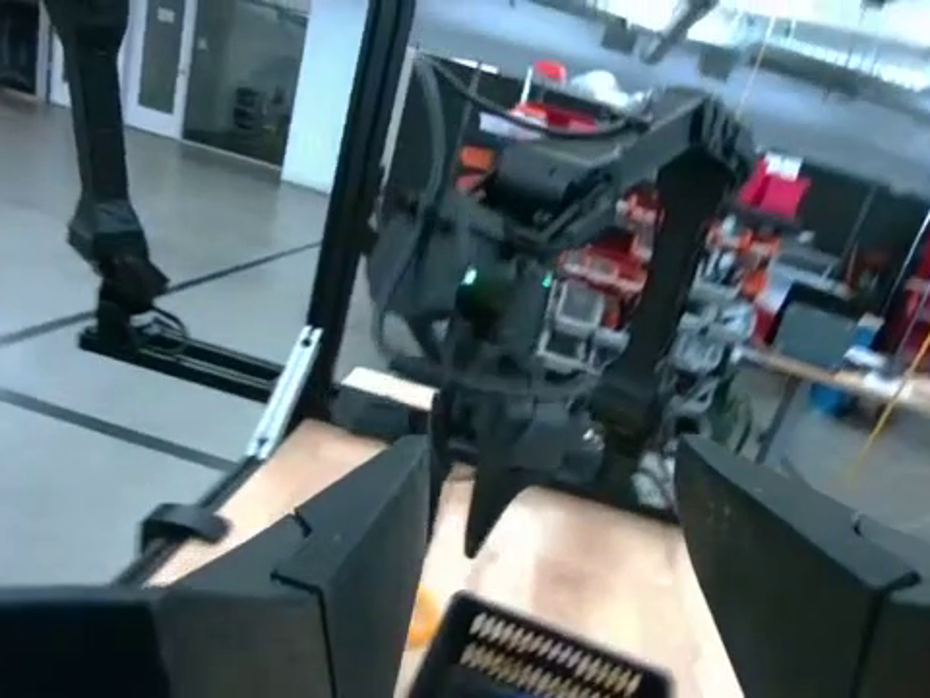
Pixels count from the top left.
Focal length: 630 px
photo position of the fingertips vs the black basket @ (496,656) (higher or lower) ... higher
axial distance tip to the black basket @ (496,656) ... 0.24 meters
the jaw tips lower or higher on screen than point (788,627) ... higher
